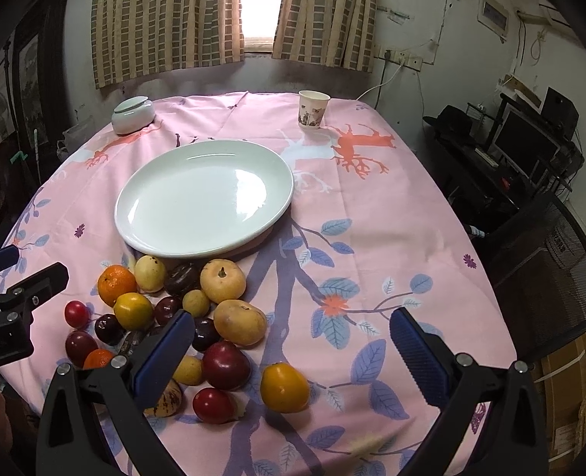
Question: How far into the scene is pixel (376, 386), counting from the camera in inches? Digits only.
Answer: 7

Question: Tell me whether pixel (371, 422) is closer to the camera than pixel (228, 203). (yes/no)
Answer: Yes

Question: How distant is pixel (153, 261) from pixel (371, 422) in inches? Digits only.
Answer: 10

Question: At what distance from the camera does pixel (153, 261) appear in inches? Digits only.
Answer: 8

